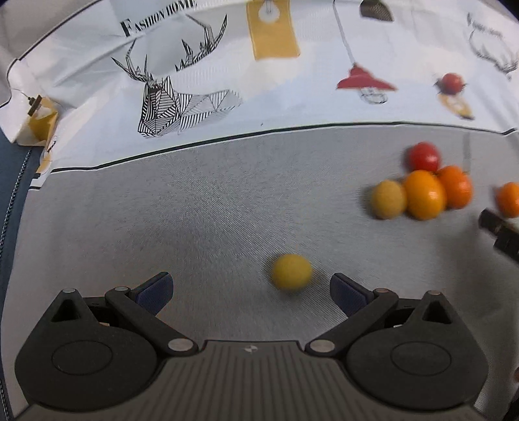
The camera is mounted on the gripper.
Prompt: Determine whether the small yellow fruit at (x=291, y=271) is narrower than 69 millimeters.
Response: yep

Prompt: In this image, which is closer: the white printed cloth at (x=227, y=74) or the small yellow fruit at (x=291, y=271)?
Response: the small yellow fruit

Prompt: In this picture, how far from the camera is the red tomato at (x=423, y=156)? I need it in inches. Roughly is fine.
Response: 6 inches

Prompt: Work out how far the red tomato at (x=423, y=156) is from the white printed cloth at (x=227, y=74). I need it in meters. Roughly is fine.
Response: 0.23 meters

